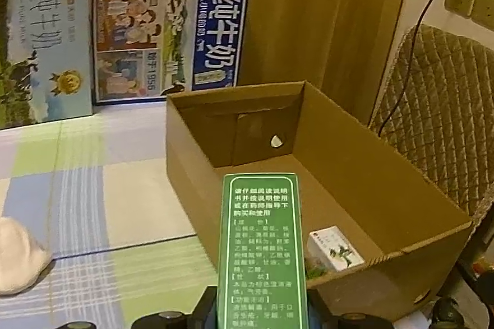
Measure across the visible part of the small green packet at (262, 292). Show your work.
Actual span ≈ 2.8 cm
Edges: (218, 292), (305, 292)
Apparent span = 305 - 218 = 87 px
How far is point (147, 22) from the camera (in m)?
0.659
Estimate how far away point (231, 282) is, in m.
0.136
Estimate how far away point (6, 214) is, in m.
0.475
